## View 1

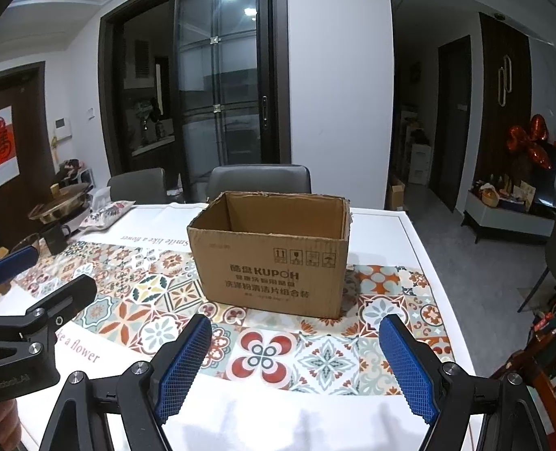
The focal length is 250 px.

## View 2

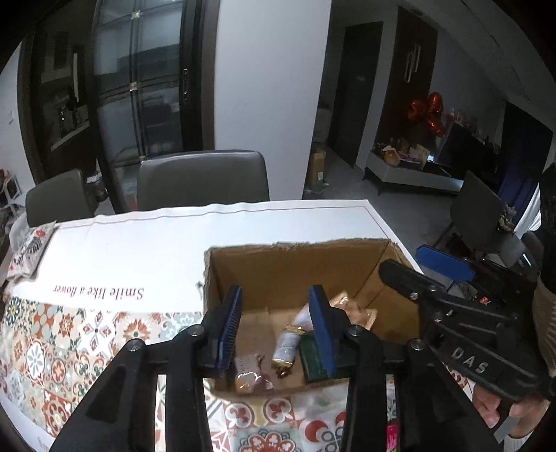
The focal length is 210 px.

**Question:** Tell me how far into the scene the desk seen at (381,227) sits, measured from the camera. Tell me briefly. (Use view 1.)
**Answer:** Around 0.643 m.

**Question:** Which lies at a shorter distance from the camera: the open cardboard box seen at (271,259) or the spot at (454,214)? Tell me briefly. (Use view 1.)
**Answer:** Closer: the open cardboard box seen at (271,259)

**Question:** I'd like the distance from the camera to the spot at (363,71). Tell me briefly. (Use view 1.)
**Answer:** Maybe 1.161 m.

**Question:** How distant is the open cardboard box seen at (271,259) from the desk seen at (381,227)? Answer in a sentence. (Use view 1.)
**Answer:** I get 0.421 m.

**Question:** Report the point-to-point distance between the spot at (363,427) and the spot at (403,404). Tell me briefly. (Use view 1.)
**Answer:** Best guess: 0.063 m.

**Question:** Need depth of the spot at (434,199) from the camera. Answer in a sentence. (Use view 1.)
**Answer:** The spot at (434,199) sits about 2.741 m away.

